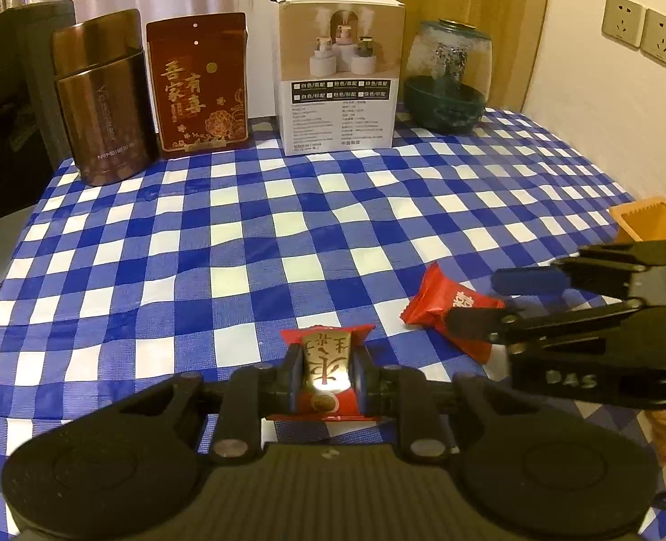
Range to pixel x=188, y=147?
0.355 metres
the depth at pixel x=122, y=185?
0.318 metres
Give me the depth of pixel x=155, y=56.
0.265 metres
